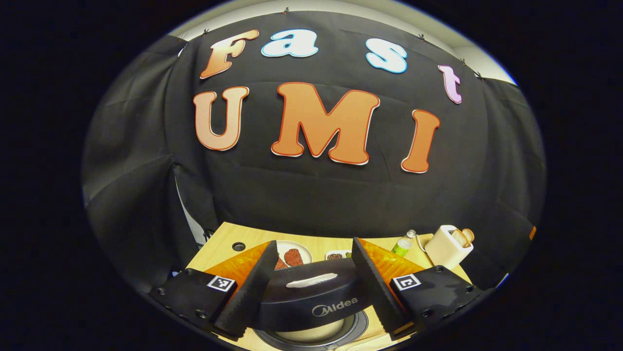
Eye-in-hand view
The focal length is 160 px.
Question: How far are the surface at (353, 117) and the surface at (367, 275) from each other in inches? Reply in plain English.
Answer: Best guess: 20.7 inches.

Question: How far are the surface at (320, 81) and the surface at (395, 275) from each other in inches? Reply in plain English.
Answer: Best guess: 23.5 inches.

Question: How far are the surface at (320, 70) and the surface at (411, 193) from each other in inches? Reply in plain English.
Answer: Best guess: 26.9 inches.

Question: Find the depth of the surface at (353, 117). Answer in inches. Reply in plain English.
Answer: Roughly 19.3 inches.

